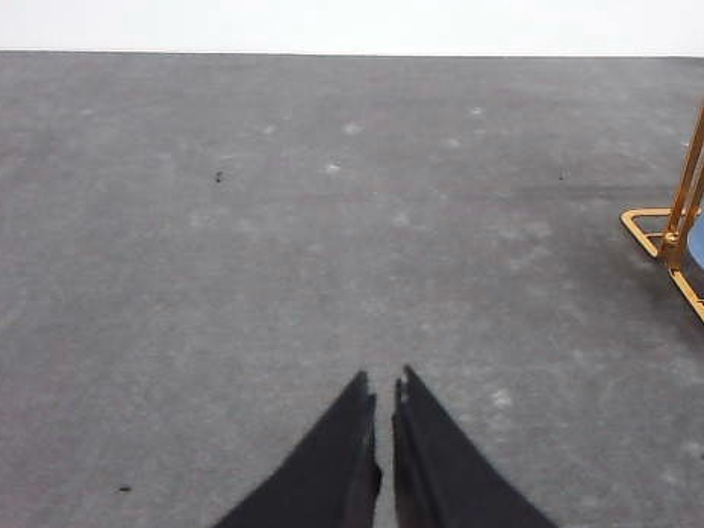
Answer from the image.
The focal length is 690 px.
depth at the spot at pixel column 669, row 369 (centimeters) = 31.0
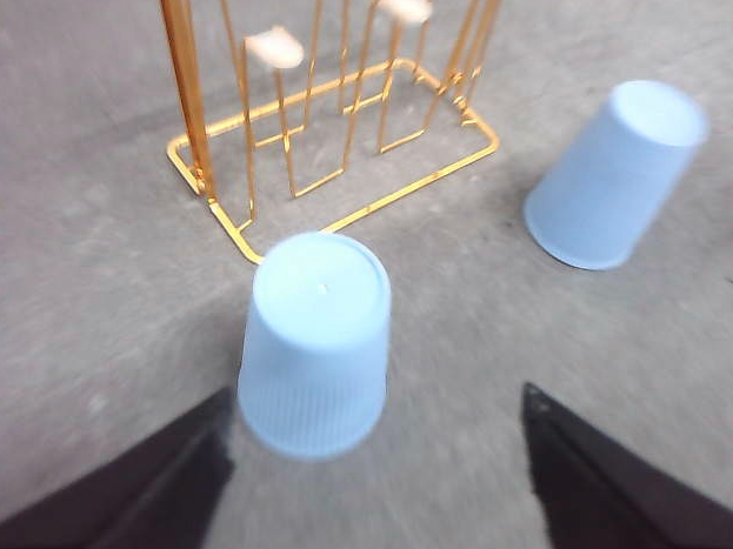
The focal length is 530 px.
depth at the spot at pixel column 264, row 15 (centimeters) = 50.3
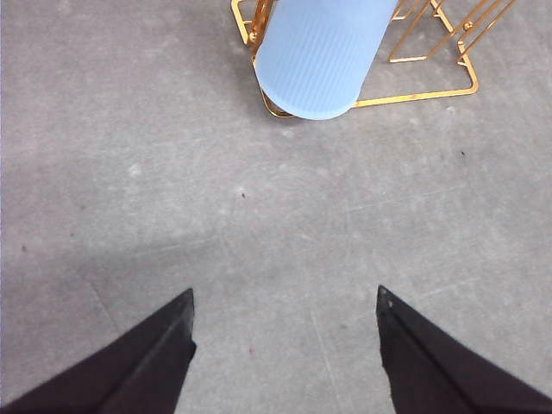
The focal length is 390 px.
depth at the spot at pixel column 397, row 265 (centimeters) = 31.6
